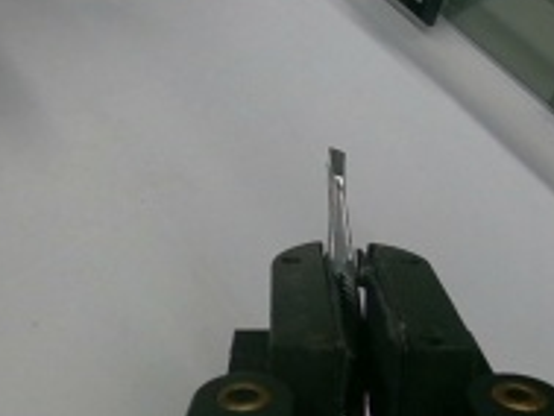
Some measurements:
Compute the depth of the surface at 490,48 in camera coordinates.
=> About 19.4 cm.
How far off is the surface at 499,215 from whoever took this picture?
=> 17.0 cm or so.
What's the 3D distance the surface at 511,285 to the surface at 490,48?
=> They're about 7.7 cm apart.
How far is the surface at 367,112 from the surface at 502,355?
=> approx 7.9 cm
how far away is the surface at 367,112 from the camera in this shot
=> It's roughly 18.8 cm from the lens.
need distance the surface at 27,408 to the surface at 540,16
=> Around 16.2 cm.
